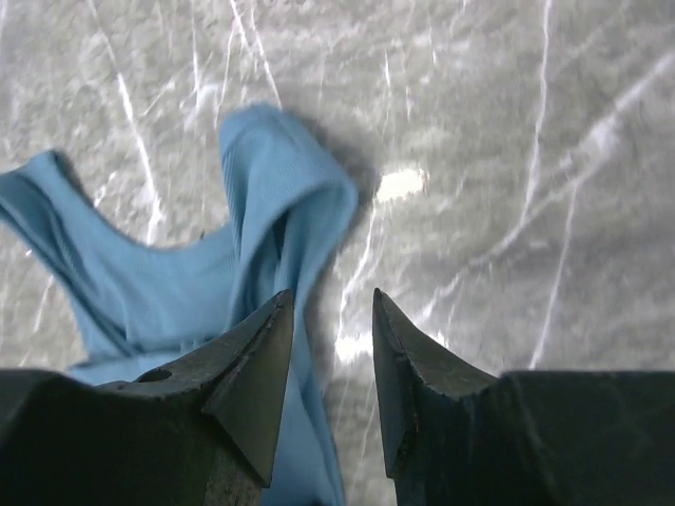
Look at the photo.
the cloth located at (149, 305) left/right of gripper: Left
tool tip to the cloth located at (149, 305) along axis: 7.6 cm
